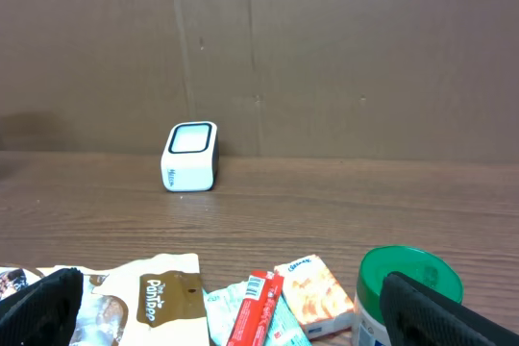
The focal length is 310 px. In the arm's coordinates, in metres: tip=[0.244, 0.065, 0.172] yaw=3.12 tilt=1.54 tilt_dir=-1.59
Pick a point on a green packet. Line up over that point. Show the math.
Green packet: at (221, 301)
Spot straight below the gripper: below the image
Offset right in the image ≈ -0.029 m
Offset up in the image ≈ 0.140 m
Image right, in the arm's axes = (cos(yaw), sin(yaw)) = (cos(3.12), sin(3.12)) = (-1.000, 0.022)
Image up, in the arm's axes = (-sin(yaw), cos(yaw)) = (-0.022, -1.000)
Move = offset right × image right + offset up × image up = -0.029 × (-1.000, 0.022) + 0.140 × (-0.022, -1.000) = (0.026, -0.141) m
Goal = tip + move = (0.244, 0.065) + (0.026, -0.141) = (0.270, -0.076) m
Distance to move = √(0.026² + (-0.141)²) = 0.143 m
Lined up to begin with (within 0.02 m)? 0.143 ≥ 0.02, so no
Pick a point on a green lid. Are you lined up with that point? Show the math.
Green lid: at (407, 259)
Spot straight below the gripper: below the image
Offset right in the image ≈ 0.120 m
Offset up in the image ≈ 0.111 m
Image right, in the arm's axes = (cos(yaw), sin(yaw)) = (cos(3.12), sin(3.12)) = (-1.000, 0.022)
Image up, in the arm's axes = (-sin(yaw), cos(yaw)) = (-0.022, -1.000)
Move = offset right × image right + offset up × image up = 0.120 × (-1.000, 0.022) + 0.111 × (-0.022, -1.000) = (-0.122, -0.108) m
Goal = tip + move = (0.244, 0.065) + (-0.122, -0.108) = (0.122, -0.043) m
Distance to move = √((-0.122)² + (-0.108)²) = 0.163 m
Lined up (within 0.02 m)? 0.163 ≥ 0.02, so no
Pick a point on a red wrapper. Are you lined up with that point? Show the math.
Red wrapper: at (264, 288)
Spot straight below the gripper: below the image
Offset right in the image ≈ 0.013 m
Offset up in the image ≈ 0.141 m
Image right, in the arm's axes = (cos(yaw), sin(yaw)) = (cos(3.12), sin(3.12)) = (-1.000, 0.022)
Image up, in the arm's axes = (-sin(yaw), cos(yaw)) = (-0.022, -1.000)
Move = offset right × image right + offset up × image up = 0.013 × (-1.000, 0.022) + 0.141 × (-0.022, -1.000) = (-0.016, -0.141) m
Goal = tip + move = (0.244, 0.065) + (-0.016, -0.141) = (0.228, -0.076) m
Distance to move = √((-0.016)² + (-0.141)²) = 0.142 m
Lined up (within 0.02 m)? 0.142 ≥ 0.02, so no
